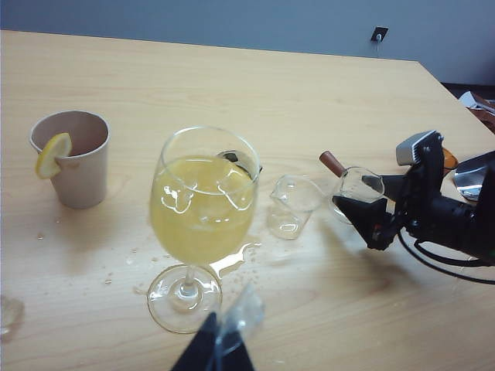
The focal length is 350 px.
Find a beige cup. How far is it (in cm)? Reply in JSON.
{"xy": [80, 185], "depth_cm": 38.0}
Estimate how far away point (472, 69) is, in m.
2.755
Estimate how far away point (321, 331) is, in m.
0.378
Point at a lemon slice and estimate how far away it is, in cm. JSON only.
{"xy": [59, 146], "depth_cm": 33.2}
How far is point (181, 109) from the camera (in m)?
0.587
